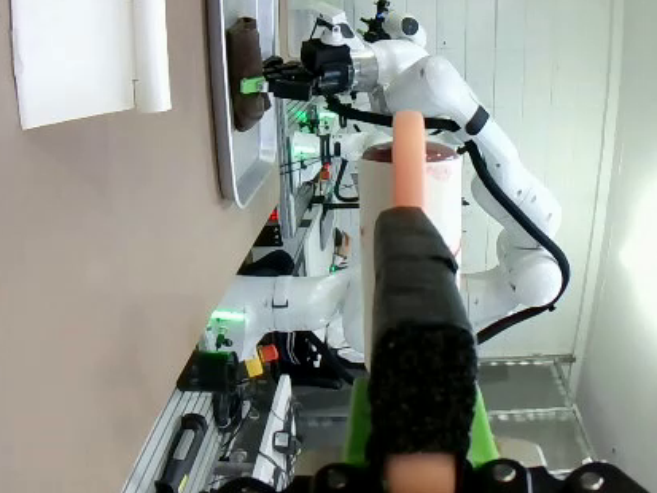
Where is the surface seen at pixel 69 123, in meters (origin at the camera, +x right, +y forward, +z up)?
(-0.204, 0.415, 0.094)

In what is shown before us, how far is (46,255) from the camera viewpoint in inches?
15.40

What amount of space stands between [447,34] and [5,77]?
144.69 inches

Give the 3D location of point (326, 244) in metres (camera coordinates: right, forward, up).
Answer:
(-0.009, 2.811, 0.011)

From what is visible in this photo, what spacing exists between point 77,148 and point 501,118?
3.66 m

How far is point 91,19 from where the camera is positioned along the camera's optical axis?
1.165ft

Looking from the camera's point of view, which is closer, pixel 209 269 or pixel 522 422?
pixel 209 269

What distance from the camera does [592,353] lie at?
154.84 inches

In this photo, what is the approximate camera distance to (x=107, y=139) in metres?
0.48

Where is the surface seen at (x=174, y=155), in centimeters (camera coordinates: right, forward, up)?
(-17.8, 64.2, 10.3)

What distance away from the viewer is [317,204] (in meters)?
2.67

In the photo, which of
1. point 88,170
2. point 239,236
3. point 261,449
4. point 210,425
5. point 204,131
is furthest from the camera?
point 261,449

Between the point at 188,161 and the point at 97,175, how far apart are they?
229mm

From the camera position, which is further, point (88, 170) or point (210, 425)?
point (210, 425)

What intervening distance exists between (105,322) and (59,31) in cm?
25.3

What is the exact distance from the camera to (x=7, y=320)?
0.34 meters

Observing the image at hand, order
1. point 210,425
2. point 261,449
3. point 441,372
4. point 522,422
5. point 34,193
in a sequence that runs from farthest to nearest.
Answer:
point 522,422, point 261,449, point 210,425, point 34,193, point 441,372

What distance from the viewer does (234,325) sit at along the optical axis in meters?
1.13

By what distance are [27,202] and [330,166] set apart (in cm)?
244.6

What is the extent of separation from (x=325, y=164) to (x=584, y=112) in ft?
7.17

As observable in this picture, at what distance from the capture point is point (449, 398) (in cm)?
9.8

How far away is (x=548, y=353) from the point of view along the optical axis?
14.067 feet

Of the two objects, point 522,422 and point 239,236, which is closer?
point 239,236
